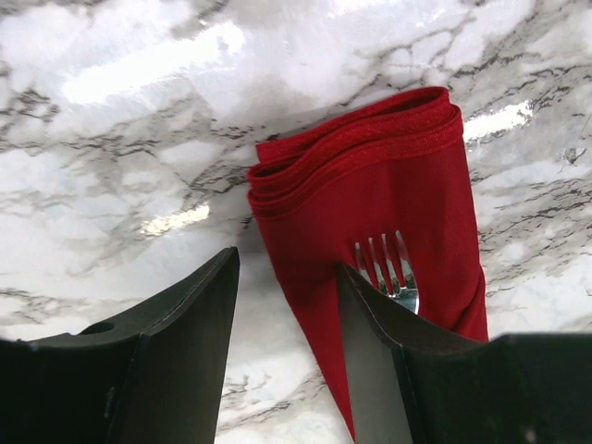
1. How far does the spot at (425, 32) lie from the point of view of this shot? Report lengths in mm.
Somewhere near 121 mm.
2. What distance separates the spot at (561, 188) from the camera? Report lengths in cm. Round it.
Close to 15 cm.
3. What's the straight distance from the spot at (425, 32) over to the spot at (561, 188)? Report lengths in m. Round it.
Just about 0.09 m.
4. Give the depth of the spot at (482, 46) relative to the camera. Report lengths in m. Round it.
I'd estimate 0.12 m.
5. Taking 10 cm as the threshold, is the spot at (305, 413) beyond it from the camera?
yes
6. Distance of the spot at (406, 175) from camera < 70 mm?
no
